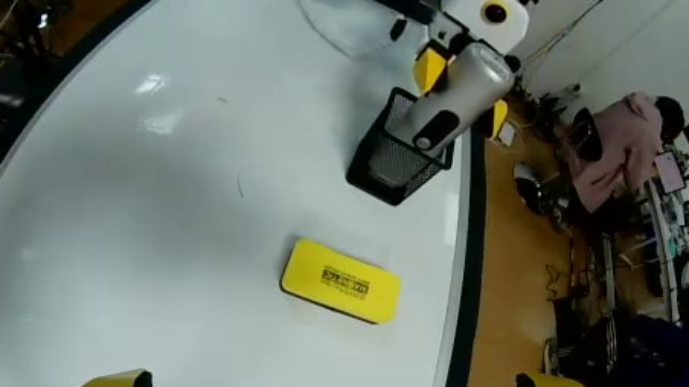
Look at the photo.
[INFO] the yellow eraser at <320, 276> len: 11 cm
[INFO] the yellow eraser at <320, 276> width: 5 cm
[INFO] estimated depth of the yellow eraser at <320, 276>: 29 cm
